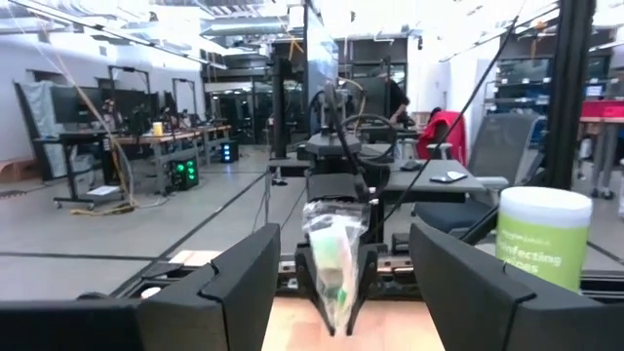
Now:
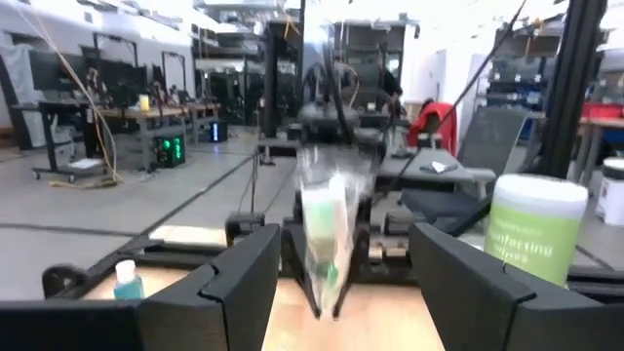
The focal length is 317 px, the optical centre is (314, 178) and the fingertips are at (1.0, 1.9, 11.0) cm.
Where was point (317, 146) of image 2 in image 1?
[323, 176]
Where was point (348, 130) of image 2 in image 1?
[352, 157]
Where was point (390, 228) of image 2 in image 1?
[397, 248]
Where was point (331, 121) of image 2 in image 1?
[336, 149]
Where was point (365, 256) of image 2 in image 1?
[374, 276]
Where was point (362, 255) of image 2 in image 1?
[371, 275]
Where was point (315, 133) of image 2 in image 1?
[322, 159]
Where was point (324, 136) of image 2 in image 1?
[330, 161]
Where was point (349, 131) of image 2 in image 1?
[353, 157]
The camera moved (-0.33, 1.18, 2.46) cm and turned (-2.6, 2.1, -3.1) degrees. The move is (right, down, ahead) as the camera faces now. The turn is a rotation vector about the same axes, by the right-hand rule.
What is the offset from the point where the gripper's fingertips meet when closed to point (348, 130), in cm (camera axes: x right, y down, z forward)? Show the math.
In image 1: (352, 157)
Lens distortion: small
With the camera's turn undone = (352, 157) rotated by (2.6, -2.1, 3.1) degrees = (342, 144)
Shift in y = 144 - 130 = 14 px
Pixels from centre = 144 - 178 = -34 px
Depth = (focal length * move down - pixels from centre * move ahead) / shift = (317 * 1.18 - (-34) * 2.46) / 14 = (374.06 - (-83.64)) / 14 = 457.7 / 14 = 32.7 cm
Right of the camera = (x - centre x) * depth / focal length = (348 - 314) * 32.7 / 317 = 3.5 cm
Down from the camera = (y - centre y) * depth / focal length = (130 - 178) * 32.7 / 317 = -5.0 cm
Offset = (right, down, depth) - fingertips = (3.5, -5.0, 32.7) - (1.0, 1.9, 11.0) = (2.5, -6.9, 21.7) cm
Between the fingers? no
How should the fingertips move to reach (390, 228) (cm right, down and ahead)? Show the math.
In image 1: (397, 248)
Lens distortion: small
With the camera's turn undone = (397, 248) rotated by (2.6, -2.1, 3.1) degrees = (381, 237)
Shift in x = 381 - 390 = -9 px, too small to triangulate
Depth: about 29.3 cm
Right of the camera = (x - centre x) * depth / focal length = (390 - 314) * 29.3 / 317 = 7.0 cm
Down from the camera = (y - centre y) * depth / focal length = (228 - 178) * 29.3 / 317 = 4.6 cm
Offset = (right, down, depth) - fingertips = (7.0, 4.6, 29.3) - (1.0, 1.9, 11.0) = (6.0, 2.7, 18.3) cm
Between the fingers? no
